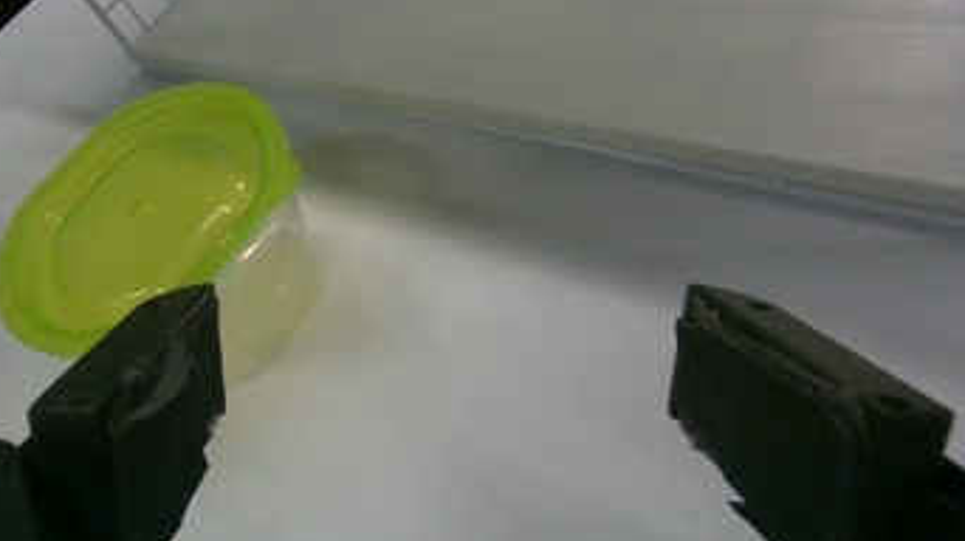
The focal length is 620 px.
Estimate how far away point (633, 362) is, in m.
0.175
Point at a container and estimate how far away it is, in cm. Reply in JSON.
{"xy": [159, 212], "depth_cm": 19.3}
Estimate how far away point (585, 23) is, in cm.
23.1
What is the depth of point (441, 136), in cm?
24.7
